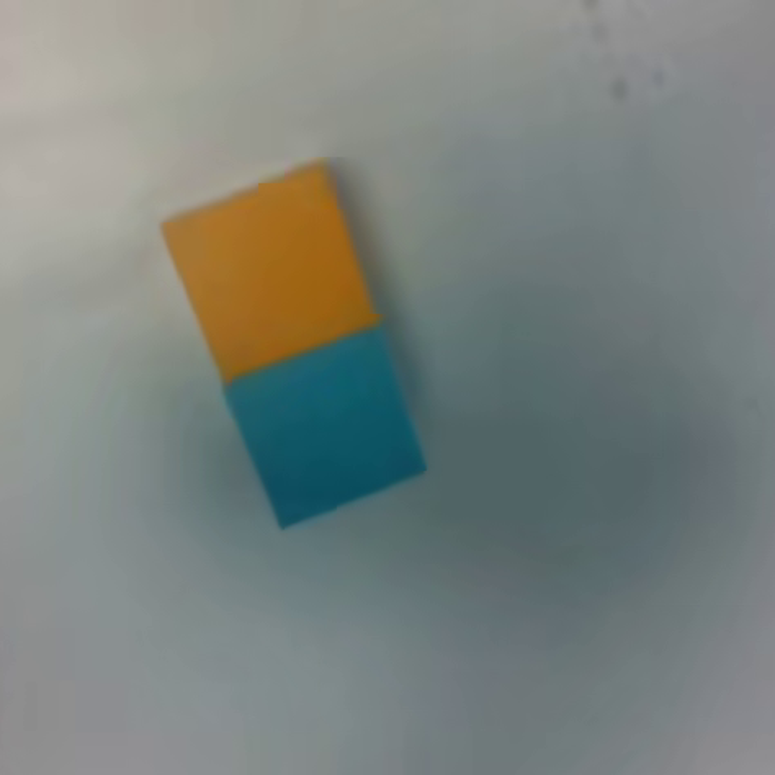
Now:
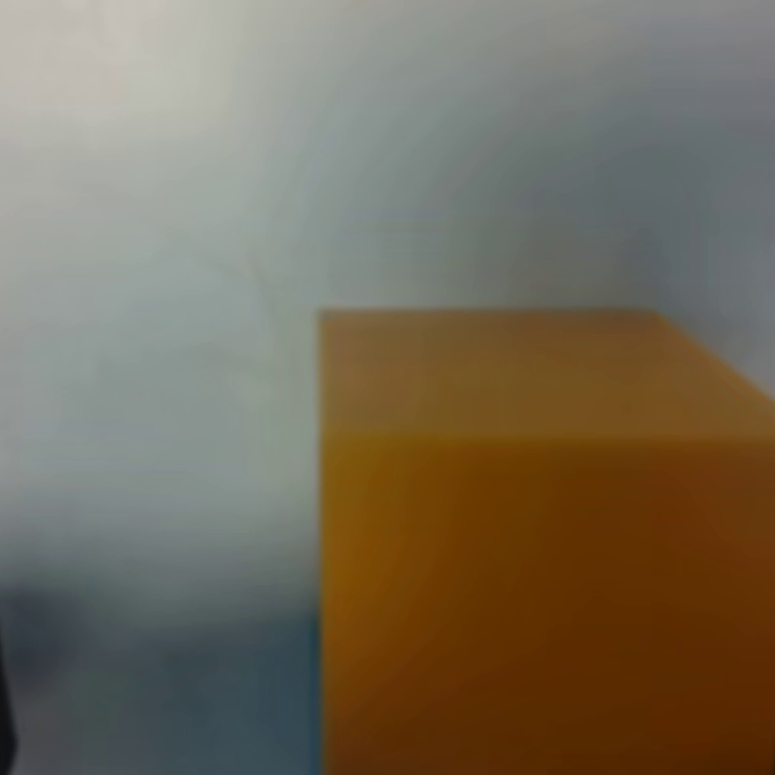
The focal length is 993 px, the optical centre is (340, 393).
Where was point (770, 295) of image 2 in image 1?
[313, 113]
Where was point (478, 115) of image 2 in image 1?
[148, 87]
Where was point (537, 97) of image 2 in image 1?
[169, 70]
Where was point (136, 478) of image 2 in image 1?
[73, 306]
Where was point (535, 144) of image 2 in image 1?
[178, 90]
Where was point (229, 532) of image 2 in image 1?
[125, 316]
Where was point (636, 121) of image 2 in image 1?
[216, 63]
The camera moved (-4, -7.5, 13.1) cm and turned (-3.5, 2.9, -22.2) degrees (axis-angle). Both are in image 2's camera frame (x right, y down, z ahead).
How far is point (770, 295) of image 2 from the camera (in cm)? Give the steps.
Same point in image 1: (313, 113)
Lens distortion: small
With the camera's turn undone = (313, 113) rotated by (3.5, -2.9, 22.2) degrees = (385, 49)
Disparity in x = 385 - 770 = -385 px
Pixels from centre = 385 - 340 = 45 px
Depth = (focal length * move right - pixels from centre * move ahead) / disparity = (993 * (-4) - 45 * 13.1) / (-385) = (-3972 - 589.5) / (-385) = -4561.5 / (-385) = 11.8 cm
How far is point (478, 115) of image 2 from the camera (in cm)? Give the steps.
Same point in image 1: (148, 87)
Lens distortion: small
With the camera's turn undone = (148, 87) rotated by (3.5, -2.9, 22.2) degrees = (238, -44)
Disparity in x = 238 - 478 = -240 px
Pixels from centre = 238 - 340 = -102 px
Depth = (focal length * move right - pixels from centre * move ahead) / disparity = (993 * (-4) - (-102) * 13.1) / (-240) = (-3972 - (-1336.2)) / (-240) = -2635.8 / (-240) = 11.0 cm
